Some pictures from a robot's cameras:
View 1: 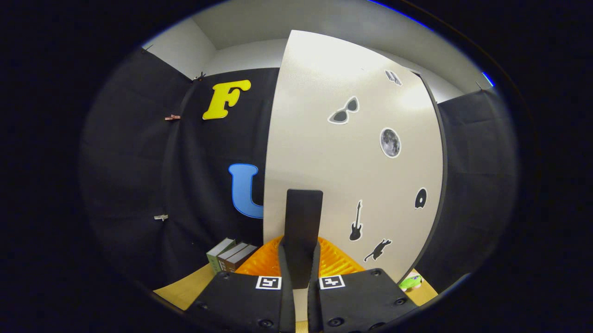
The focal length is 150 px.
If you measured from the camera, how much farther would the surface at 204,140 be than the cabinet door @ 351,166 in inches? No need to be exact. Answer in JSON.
{"value_in": 20}
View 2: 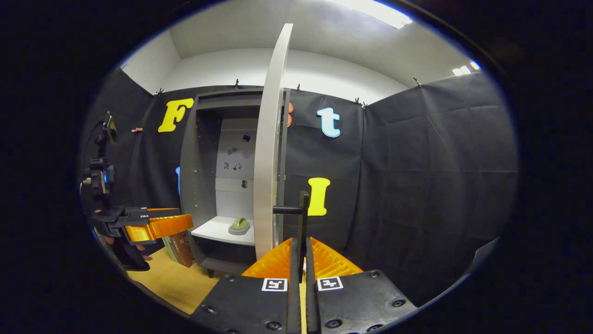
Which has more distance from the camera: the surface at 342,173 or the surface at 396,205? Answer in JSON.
{"value": "surface at 342,173"}
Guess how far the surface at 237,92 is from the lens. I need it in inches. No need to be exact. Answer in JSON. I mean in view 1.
{"value_in": 28}
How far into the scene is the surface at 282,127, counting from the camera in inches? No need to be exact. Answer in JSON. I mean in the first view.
{"value_in": 7}
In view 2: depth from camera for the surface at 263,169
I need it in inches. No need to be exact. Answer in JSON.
{"value_in": 5}
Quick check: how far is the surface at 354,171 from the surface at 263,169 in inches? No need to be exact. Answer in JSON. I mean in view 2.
{"value_in": 39}
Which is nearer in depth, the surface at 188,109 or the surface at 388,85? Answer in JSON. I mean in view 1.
{"value": "surface at 388,85"}
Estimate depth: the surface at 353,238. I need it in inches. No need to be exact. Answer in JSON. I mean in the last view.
{"value_in": 39}
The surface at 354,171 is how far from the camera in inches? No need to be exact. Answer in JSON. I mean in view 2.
{"value_in": 39}
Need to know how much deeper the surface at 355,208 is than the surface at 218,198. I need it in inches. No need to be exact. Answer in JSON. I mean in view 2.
{"value_in": 14}
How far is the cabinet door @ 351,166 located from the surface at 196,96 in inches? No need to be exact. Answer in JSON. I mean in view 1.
{"value_in": 42}
